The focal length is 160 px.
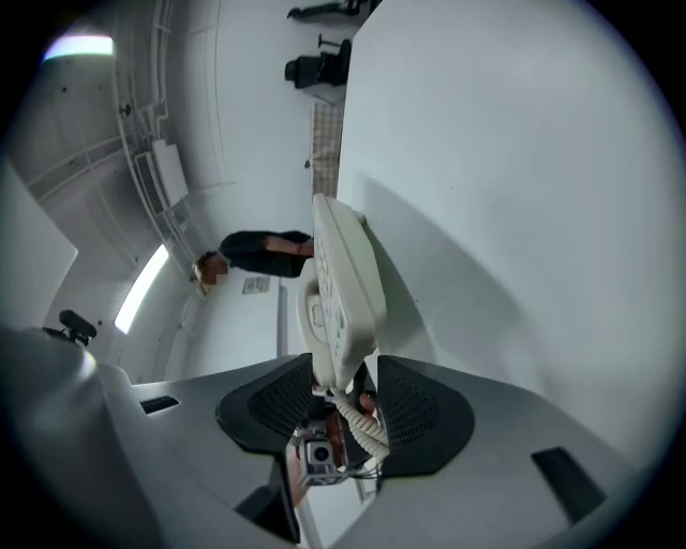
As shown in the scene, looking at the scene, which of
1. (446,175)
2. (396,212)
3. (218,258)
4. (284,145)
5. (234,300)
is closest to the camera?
(446,175)

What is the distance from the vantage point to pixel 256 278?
3329 mm

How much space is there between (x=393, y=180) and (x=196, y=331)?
3720 millimetres

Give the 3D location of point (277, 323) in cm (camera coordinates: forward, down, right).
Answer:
(267.3, 81.4, -117.8)

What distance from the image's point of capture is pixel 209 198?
7.892ft

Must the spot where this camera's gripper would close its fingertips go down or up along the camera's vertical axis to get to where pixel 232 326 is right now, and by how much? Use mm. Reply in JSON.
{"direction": "down", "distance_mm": 840}

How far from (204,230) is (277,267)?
10.501 ft

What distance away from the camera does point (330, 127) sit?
3.929 ft

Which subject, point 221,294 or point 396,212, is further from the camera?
point 221,294

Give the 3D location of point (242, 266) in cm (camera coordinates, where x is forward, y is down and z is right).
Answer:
(111.0, -8.1, -76.8)

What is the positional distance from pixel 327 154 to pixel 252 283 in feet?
9.534

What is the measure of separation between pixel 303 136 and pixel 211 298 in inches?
139.51

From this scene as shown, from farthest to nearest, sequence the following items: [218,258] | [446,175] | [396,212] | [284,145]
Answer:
[284,145] → [218,258] → [396,212] → [446,175]

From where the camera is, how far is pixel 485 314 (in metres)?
0.062

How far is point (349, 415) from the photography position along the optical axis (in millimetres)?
139

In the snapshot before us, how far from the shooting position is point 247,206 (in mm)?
2730

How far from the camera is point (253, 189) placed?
8.297 ft

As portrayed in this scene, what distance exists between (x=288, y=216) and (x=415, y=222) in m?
3.402

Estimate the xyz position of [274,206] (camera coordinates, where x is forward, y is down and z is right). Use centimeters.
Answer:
(286.2, -137.6, -134.4)

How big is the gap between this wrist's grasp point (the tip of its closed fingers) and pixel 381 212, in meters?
0.140

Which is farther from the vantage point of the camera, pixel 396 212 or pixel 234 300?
pixel 234 300

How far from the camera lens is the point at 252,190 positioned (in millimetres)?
2539

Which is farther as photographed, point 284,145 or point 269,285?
point 269,285

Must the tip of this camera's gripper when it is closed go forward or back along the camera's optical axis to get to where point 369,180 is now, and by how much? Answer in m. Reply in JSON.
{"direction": "forward", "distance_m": 0.071}

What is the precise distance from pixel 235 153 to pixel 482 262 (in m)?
3.387

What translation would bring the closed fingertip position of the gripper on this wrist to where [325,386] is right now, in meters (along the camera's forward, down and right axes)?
(0.045, 0.063, -0.013)

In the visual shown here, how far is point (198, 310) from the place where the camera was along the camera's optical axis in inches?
101.94
